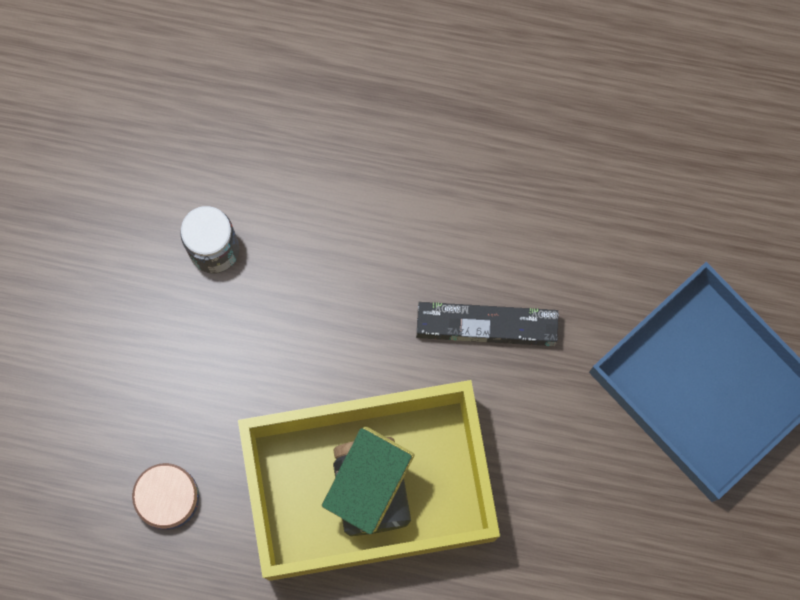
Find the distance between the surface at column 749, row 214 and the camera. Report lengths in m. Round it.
2.4
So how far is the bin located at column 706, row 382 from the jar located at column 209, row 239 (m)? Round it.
0.7
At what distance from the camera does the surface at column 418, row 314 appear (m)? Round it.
2.4
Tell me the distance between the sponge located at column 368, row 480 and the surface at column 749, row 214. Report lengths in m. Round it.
0.7
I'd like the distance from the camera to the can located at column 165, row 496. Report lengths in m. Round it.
2.3
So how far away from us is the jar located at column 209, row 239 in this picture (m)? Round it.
2.3
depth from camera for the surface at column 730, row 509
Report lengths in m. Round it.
2.4
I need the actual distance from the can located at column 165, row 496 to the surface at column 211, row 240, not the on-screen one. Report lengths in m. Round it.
0.3
